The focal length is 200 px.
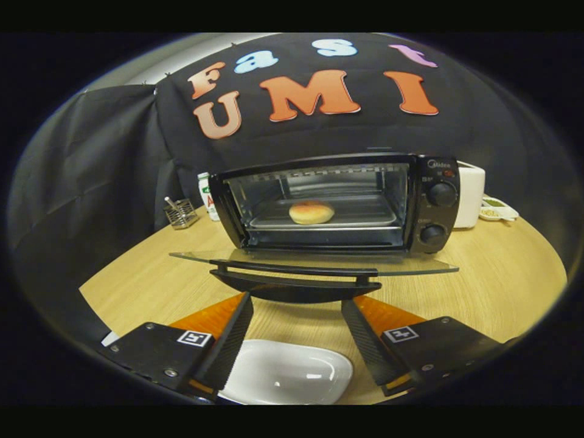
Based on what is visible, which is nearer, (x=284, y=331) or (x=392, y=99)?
(x=284, y=331)

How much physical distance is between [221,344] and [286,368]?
0.13 metres

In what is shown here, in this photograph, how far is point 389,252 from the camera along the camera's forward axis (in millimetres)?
276

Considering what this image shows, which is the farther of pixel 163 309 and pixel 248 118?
pixel 248 118

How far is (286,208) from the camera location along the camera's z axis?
1.312ft

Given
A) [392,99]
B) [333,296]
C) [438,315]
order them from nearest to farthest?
[333,296] → [438,315] → [392,99]

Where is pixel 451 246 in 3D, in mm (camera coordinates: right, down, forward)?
(288, 54, 271)

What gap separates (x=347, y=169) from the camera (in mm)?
253

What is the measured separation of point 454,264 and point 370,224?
6.71 inches

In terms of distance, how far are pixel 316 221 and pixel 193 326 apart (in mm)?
251

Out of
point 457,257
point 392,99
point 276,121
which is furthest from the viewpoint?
point 276,121

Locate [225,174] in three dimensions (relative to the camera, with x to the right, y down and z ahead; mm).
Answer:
(-105, -80, 295)

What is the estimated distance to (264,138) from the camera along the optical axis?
0.82 metres

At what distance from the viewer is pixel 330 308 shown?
0.23m

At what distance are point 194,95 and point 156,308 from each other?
1.09m

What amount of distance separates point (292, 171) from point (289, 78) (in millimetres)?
692

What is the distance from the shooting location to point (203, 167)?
39.12 inches

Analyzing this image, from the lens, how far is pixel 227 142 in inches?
34.59

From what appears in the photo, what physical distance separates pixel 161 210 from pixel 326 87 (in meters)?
1.08

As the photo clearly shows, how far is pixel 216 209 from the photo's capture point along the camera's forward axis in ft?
1.06

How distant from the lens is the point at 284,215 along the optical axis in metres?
0.37

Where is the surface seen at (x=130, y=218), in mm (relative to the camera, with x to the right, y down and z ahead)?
(-845, -18, 786)

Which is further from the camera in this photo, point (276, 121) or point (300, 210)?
point (276, 121)
